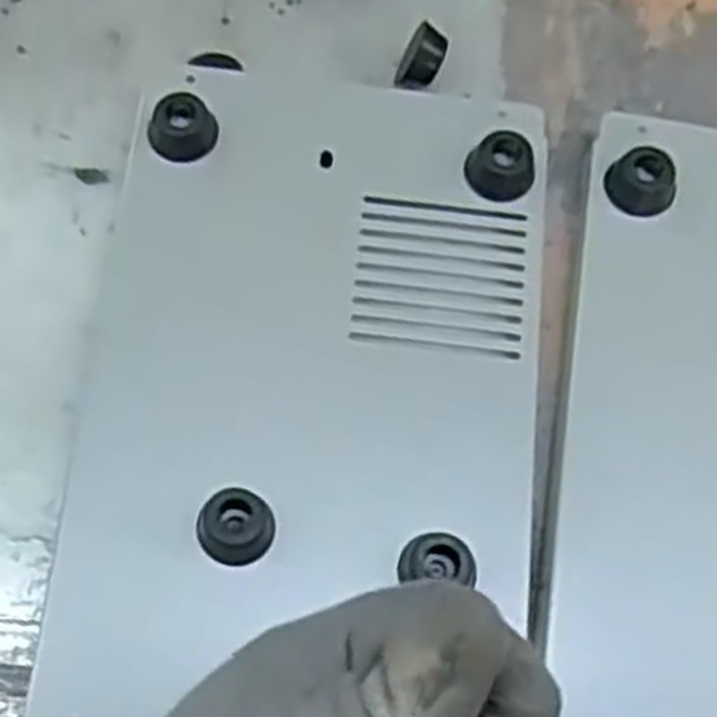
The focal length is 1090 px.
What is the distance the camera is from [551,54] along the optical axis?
46.1cm

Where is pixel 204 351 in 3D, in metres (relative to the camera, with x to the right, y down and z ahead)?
(-0.055, -0.002, 0.384)

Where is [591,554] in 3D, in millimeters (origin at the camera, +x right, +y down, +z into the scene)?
(76, 65, 363)

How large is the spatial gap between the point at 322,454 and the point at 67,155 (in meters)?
0.161

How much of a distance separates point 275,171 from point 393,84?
6.5cm

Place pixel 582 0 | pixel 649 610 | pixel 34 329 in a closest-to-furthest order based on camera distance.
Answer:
pixel 649 610, pixel 34 329, pixel 582 0

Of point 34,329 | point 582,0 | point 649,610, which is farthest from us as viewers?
point 582,0

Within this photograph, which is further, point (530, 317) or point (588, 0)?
point (588, 0)

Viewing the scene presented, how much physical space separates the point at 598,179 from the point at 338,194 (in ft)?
0.318

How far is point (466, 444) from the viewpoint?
14.81 inches

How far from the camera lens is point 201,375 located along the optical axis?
381mm

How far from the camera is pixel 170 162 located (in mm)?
409

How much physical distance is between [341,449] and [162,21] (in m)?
0.199

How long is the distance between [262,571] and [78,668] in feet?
0.218

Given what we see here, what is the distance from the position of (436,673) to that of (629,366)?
18.8 cm

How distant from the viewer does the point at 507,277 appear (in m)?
0.404

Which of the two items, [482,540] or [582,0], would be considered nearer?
[482,540]

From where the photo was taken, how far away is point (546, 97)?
0.454 meters

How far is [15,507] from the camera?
367 millimetres

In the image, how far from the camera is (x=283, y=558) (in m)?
0.355

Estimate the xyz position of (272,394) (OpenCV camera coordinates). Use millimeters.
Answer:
(-30, 13, 379)

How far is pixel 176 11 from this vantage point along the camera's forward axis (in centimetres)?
45.4

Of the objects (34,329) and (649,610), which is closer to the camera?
(649,610)
